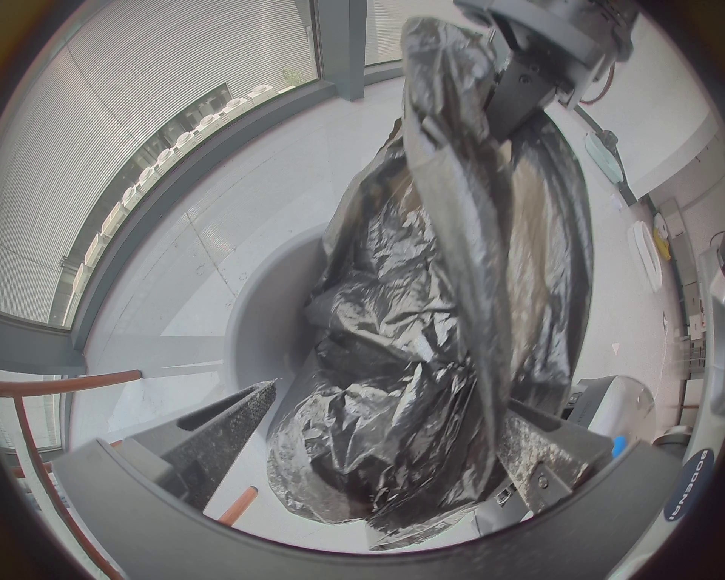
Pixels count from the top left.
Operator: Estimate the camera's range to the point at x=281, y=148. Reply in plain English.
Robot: Roughly 462 mm from the viewpoint.
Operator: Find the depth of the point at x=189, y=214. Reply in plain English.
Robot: The camera is 409 mm from the point at x=189, y=214.
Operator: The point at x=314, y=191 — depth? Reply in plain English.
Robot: It's roughly 429 mm from the lens.
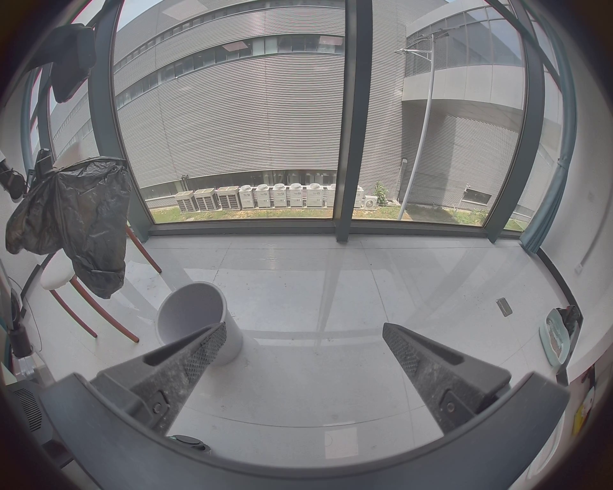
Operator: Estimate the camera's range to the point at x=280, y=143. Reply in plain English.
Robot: Roughly 587 mm from the viewpoint.
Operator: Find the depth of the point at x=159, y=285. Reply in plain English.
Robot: The camera is 464 mm from the point at x=159, y=285.
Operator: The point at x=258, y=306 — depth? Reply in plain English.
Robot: It's roughly 421 mm from the lens.
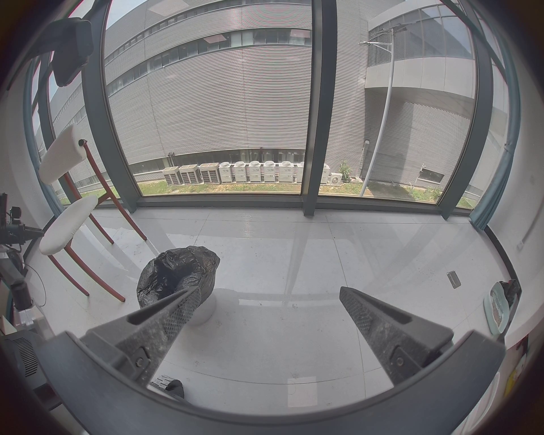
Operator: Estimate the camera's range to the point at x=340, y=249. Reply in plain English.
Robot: Roughly 733 mm from the viewpoint.
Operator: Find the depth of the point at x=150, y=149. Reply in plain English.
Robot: The camera is 793 mm from the point at x=150, y=149.
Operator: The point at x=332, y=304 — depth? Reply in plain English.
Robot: It's roughly 530 mm from the lens.
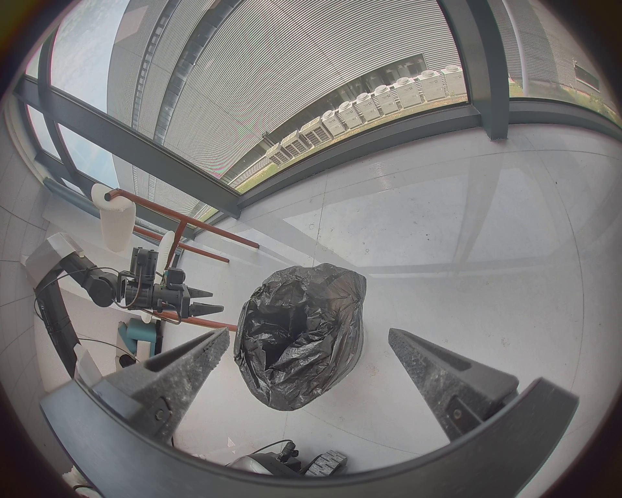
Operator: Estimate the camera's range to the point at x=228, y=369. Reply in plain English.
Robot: Roughly 673 mm from the viewpoint.
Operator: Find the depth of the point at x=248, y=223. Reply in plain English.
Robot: The camera is 1015 mm from the point at x=248, y=223.
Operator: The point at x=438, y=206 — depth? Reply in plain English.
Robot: It's roughly 375 mm from the lens.
